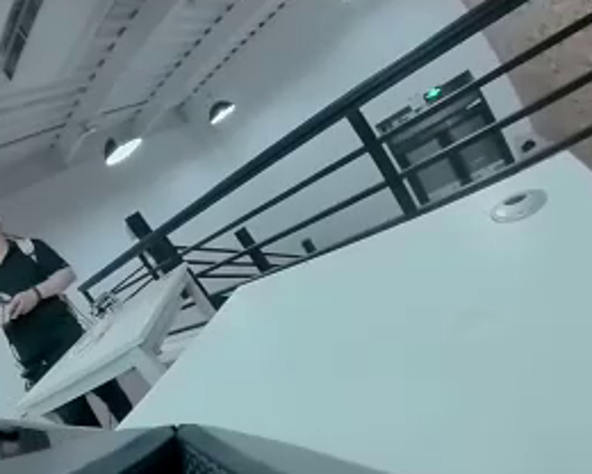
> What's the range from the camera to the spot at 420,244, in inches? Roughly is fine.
18
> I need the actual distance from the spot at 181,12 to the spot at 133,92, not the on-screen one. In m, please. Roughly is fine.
1.53
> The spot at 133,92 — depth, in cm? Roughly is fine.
446
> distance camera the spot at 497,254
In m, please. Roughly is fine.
0.33
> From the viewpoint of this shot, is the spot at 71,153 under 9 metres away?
yes
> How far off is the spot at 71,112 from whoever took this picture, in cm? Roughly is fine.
366
